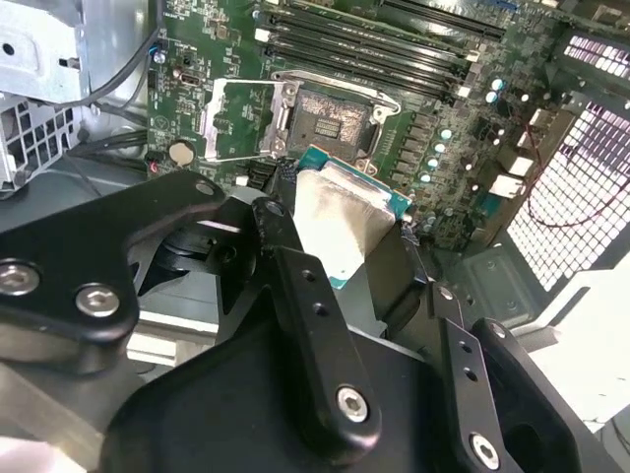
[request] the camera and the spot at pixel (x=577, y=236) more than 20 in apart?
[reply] no
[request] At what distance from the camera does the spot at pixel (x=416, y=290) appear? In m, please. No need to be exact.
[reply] roughly 0.12 m
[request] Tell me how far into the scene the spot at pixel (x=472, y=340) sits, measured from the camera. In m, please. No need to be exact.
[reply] roughly 0.10 m
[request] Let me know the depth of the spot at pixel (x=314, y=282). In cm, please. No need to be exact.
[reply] roughly 9 cm
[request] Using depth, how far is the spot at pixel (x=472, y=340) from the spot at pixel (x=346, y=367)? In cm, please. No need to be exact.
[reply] roughly 4 cm
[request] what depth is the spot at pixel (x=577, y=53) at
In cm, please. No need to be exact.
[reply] roughly 25 cm
